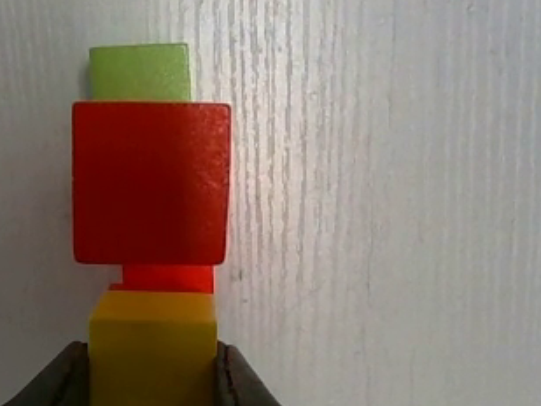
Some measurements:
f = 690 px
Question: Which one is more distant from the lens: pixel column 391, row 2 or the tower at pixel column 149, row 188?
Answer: In terms of distance to the camera, between pixel column 391, row 2 and the tower at pixel column 149, row 188 the larger belongs to pixel column 391, row 2.

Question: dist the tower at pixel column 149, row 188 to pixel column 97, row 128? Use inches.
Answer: A straight line from the tower at pixel column 149, row 188 to pixel column 97, row 128 would be 0.5 inches long.

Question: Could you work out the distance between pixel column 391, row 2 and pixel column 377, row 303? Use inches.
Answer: Pixel column 391, row 2 and pixel column 377, row 303 sit about 3.5 inches from each other.

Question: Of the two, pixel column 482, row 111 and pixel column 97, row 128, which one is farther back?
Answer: In this photo, of pixel column 482, row 111 and pixel column 97, row 128, the more distant one is pixel column 482, row 111.

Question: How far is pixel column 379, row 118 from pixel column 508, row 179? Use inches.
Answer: Going straight from pixel column 379, row 118 to pixel column 508, row 179 covers 1.8 inches.

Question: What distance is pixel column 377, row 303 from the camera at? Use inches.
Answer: The camera depth at pixel column 377, row 303 is 8.7 inches.

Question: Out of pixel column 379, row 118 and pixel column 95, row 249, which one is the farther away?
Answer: Measured from the camera, the farther of pixel column 379, row 118 and pixel column 95, row 249 is pixel column 379, row 118.

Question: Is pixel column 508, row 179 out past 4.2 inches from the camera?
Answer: yep

